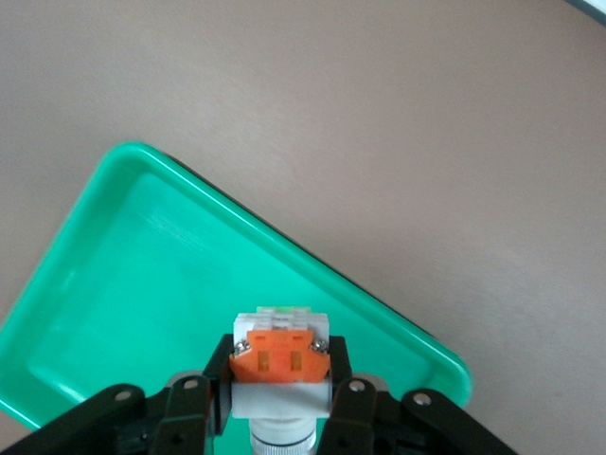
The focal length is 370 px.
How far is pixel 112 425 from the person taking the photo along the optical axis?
9.9 cm

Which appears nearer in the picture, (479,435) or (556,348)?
(479,435)

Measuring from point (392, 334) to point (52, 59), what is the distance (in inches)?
14.05

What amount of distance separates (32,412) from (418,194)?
368 mm

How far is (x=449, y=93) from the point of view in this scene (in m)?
0.286

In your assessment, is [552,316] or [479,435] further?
[552,316]

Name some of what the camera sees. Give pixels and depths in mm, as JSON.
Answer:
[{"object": "green tray", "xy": [143, 284], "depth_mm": 311}, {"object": "pale grey-white button", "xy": [281, 402], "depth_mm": 133}]

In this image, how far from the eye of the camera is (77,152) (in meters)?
0.303

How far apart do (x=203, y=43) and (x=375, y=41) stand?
0.137 metres

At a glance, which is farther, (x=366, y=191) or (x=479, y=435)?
(x=366, y=191)

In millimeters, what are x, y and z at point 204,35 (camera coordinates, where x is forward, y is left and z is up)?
(291, 81, 156)

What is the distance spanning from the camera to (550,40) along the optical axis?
0.917 feet

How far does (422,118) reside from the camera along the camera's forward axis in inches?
11.38

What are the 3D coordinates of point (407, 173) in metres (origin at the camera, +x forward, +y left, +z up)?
(0.293, -0.081, 0.046)

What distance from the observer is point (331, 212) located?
0.299 metres

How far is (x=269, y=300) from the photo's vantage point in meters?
0.307

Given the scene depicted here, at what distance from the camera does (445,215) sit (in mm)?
295

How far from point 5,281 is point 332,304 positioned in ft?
0.933
